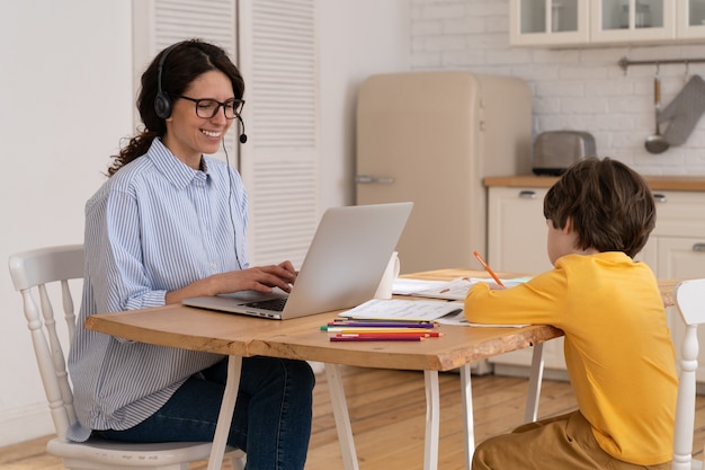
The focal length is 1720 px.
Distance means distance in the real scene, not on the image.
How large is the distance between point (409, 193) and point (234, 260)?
3.80 m

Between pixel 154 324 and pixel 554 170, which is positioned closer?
pixel 154 324

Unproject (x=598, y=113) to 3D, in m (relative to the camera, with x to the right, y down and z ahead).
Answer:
(1.15, -0.57, 8.02)

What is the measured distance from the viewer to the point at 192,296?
3.51 metres

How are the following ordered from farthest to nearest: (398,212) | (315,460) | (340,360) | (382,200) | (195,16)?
(382,200), (195,16), (315,460), (398,212), (340,360)

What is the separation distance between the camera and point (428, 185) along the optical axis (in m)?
7.71

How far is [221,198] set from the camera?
4.00m

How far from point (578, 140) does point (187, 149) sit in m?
4.06

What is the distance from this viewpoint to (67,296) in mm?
3811

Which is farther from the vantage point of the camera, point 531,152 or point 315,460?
point 531,152

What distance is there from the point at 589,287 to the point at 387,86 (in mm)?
4766

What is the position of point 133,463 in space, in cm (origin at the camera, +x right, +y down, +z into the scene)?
(-43, 45, 336)

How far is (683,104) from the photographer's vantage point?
7.68 metres

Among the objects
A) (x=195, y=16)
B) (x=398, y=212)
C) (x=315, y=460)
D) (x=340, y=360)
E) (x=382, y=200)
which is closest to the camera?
(x=340, y=360)

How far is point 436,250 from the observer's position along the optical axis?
772 cm

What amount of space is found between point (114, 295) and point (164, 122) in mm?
623

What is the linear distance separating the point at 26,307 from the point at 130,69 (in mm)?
2908

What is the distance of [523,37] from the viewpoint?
777 cm

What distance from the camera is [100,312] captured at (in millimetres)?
3480

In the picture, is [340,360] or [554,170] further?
[554,170]

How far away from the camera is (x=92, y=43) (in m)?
6.15

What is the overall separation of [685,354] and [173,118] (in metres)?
1.44

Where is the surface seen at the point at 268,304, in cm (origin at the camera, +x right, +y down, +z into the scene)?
(-17, 14, 342)
